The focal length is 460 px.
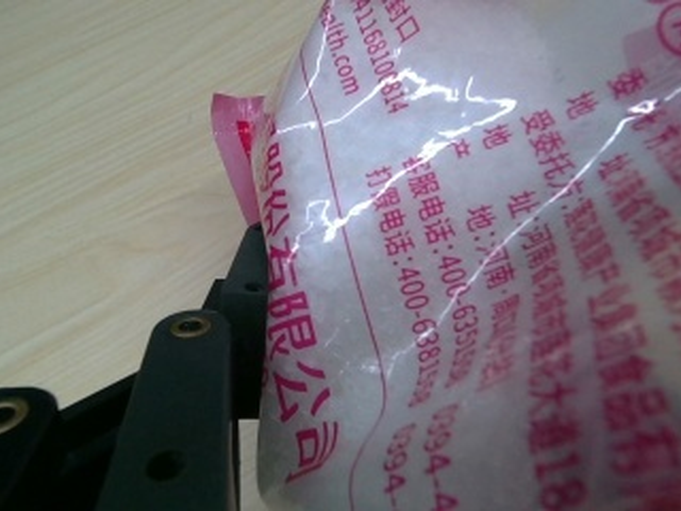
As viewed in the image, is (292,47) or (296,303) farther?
(292,47)

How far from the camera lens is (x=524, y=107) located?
0.081 m

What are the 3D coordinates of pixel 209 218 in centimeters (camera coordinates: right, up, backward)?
(-5.3, 1.5, -18.5)

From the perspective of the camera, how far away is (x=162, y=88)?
0.235 m

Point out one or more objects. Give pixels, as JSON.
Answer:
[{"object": "bag", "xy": [520, 265]}]

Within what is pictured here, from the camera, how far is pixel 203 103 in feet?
0.734

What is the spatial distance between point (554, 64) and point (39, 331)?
0.183 metres

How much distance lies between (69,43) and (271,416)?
0.289 m

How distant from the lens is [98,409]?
0.065 meters

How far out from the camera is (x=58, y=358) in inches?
6.33

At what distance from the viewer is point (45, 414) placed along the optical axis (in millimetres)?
55

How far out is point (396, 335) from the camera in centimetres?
7.7

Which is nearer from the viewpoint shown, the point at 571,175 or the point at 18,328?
the point at 571,175

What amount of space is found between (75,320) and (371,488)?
144mm

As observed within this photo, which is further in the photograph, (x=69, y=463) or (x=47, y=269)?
(x=47, y=269)

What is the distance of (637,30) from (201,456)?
88 millimetres

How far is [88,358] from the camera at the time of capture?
0.159 meters

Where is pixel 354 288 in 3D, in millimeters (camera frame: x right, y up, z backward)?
(2, -6, -80)
